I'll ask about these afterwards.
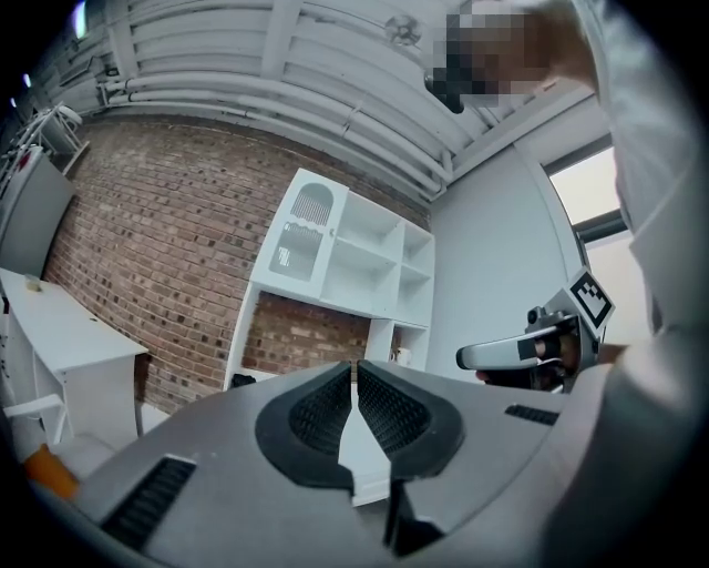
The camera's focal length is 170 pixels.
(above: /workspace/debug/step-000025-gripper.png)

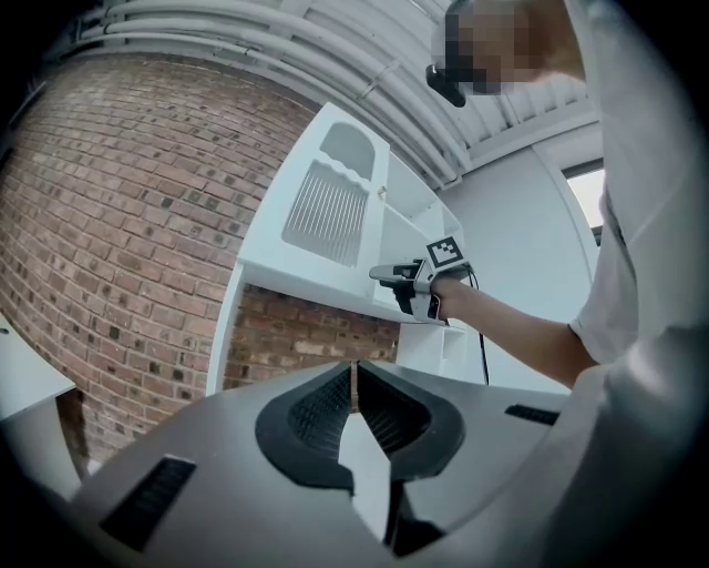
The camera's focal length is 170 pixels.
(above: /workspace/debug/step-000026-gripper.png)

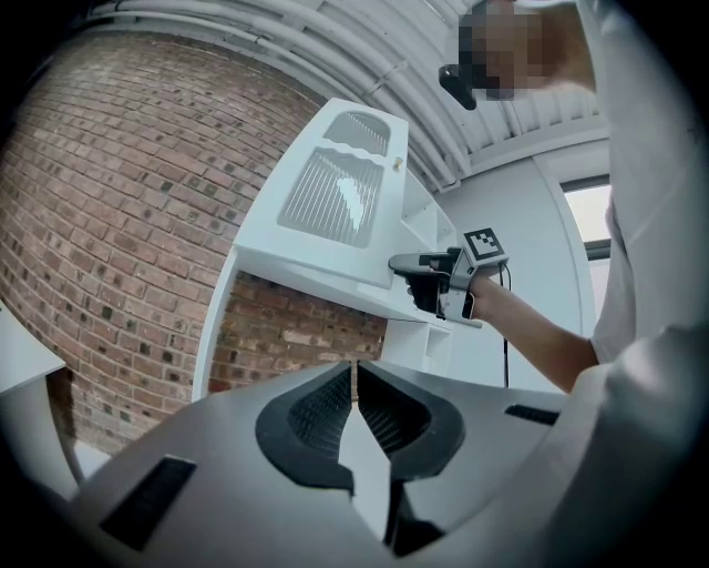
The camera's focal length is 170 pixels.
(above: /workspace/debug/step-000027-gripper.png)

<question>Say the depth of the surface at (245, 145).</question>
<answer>52.1 cm</answer>
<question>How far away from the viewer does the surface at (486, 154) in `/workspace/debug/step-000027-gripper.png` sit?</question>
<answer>107.3 cm</answer>
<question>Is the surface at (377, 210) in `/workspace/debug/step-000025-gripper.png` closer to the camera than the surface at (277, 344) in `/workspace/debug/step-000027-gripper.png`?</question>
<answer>no</answer>
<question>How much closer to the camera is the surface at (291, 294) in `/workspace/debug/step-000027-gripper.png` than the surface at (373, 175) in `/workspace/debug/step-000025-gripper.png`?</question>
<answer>84.3 cm</answer>
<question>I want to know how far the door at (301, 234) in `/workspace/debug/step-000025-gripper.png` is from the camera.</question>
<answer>73.0 cm</answer>
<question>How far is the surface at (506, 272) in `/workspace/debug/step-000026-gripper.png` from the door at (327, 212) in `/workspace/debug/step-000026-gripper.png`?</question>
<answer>125.9 cm</answer>
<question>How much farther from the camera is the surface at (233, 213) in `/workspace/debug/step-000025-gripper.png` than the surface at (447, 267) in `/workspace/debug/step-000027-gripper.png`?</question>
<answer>63.4 cm</answer>
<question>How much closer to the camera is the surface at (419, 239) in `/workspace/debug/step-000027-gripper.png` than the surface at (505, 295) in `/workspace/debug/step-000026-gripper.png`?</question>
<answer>24.4 cm</answer>
